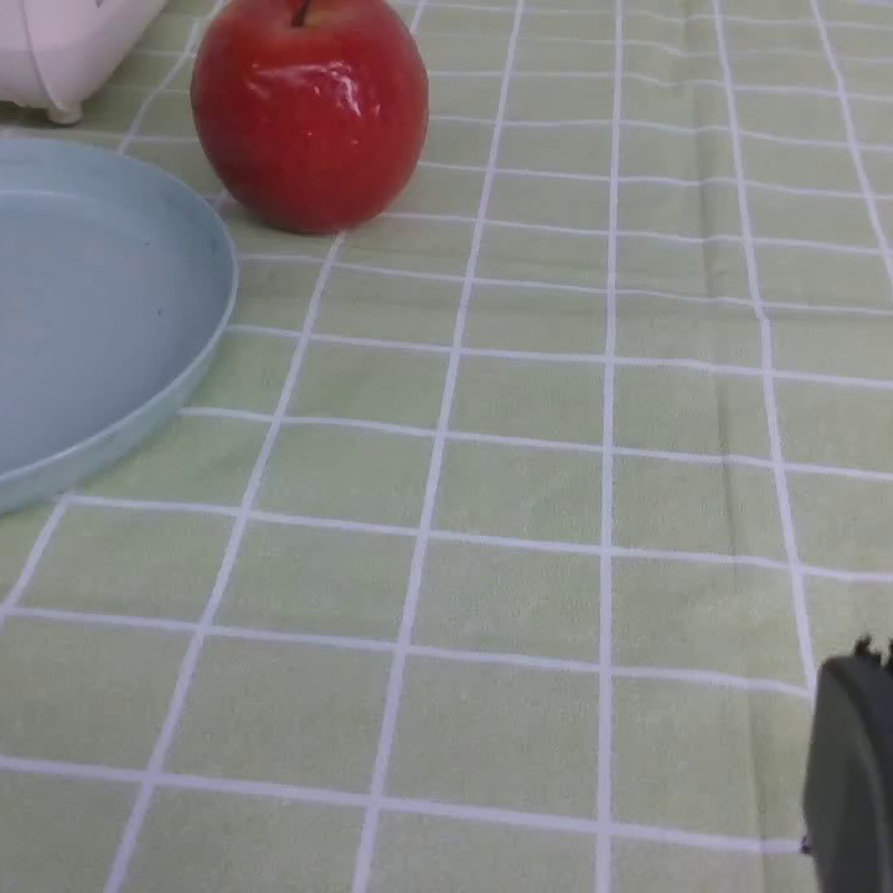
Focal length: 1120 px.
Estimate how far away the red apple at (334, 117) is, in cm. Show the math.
True size ≈ 7.7 cm
Edge pixels: (194, 117), (428, 117)
Size in pixels = 428 - 194 = 234 px
Distance = focal length · true size / size in pixels = 1120 · 7.7 / 234 = 36.9 cm
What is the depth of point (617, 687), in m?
0.256
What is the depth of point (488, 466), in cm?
31.0
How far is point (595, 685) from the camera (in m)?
0.256
